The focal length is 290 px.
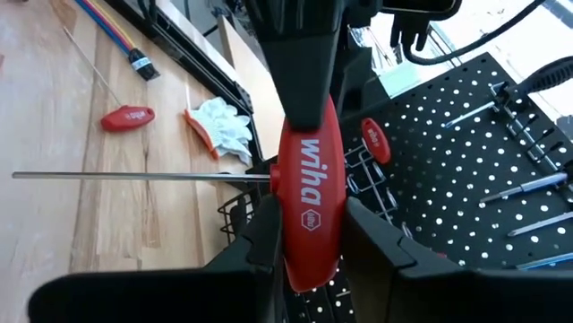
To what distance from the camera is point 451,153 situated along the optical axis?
372mm

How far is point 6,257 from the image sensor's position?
0.595ft

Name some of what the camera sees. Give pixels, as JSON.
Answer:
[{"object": "thin shaft", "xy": [135, 176]}]

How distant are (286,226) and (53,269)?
203 millimetres

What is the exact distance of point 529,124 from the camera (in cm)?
33.4

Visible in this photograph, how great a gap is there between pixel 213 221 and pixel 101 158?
16.4cm

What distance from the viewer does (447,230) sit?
344 mm

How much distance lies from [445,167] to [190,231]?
32.8 centimetres

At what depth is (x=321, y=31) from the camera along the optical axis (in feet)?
0.326

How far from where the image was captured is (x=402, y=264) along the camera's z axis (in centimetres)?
6.1

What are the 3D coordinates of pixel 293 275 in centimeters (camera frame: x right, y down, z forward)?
(0.1, 3.7, 9.5)

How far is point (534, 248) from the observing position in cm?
30.0

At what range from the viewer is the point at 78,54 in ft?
1.003

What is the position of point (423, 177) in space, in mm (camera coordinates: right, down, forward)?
(175, 16, 378)

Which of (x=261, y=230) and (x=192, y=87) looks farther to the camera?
(x=192, y=87)

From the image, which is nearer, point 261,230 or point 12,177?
point 261,230

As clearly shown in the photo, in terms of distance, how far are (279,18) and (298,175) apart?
0.054m

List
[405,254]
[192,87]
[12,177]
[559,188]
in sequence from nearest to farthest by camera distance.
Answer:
[405,254] < [12,177] < [559,188] < [192,87]
